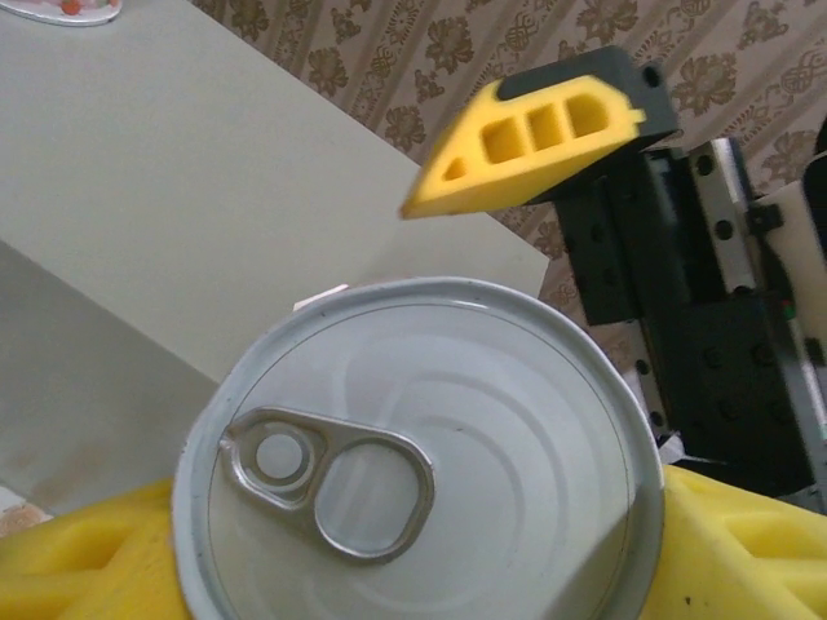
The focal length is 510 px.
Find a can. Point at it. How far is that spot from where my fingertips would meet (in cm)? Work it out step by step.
Where the fingertips would meet: at (427, 494), depth ≈ 9.4 cm
Can: at (423, 448), depth ≈ 7.6 cm
Ahead = object depth - fingertip depth = 7.6 - 9.4 = -1.8 cm
Right of the fingertips ≈ -0.1 cm
Down from the fingertips ≈ -1.4 cm
Distance = √(ahead² + right² + down²) = √((-1.8)² + (-0.1)² + (-1.4)²) = 2.3 cm
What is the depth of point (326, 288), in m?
0.238
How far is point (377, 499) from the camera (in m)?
0.074
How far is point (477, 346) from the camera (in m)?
0.081
